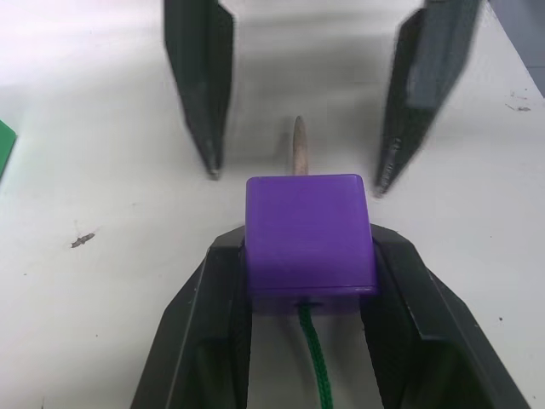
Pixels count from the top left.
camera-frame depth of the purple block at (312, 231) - 7.4 cm
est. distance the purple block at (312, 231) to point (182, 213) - 4.9 cm
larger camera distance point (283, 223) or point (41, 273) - point (41, 273)
